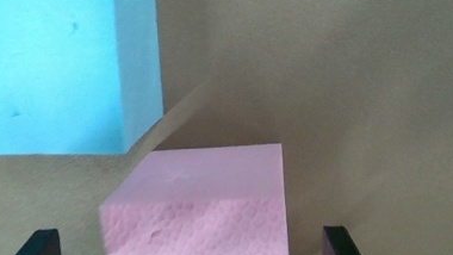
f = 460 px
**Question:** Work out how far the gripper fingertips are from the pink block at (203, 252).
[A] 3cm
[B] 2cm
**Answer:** B

